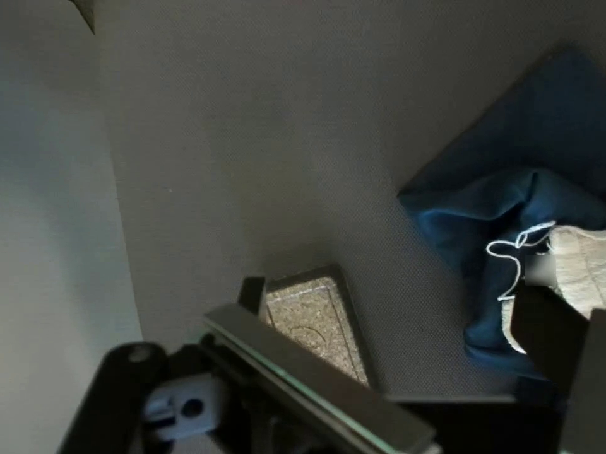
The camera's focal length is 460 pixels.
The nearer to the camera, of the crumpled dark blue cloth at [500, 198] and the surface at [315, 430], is the surface at [315, 430].
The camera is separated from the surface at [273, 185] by 29cm.
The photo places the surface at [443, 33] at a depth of 26cm.
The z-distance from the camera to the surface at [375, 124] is 27cm.
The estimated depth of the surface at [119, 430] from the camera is 8cm.
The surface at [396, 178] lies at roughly 27cm from the camera.
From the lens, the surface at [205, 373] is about 11cm away.
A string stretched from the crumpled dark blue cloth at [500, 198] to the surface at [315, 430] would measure 19cm.
